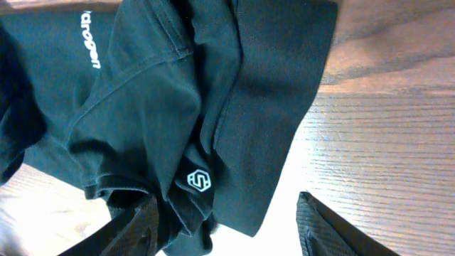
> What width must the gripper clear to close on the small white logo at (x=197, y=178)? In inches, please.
0.6 inches
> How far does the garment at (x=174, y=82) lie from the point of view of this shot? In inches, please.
I'd estimate 6.9 inches.
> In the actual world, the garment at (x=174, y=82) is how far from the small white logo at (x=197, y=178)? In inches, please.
Estimated: 3.0 inches.
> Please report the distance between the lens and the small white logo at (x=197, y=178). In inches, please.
Approximately 7.0 inches.
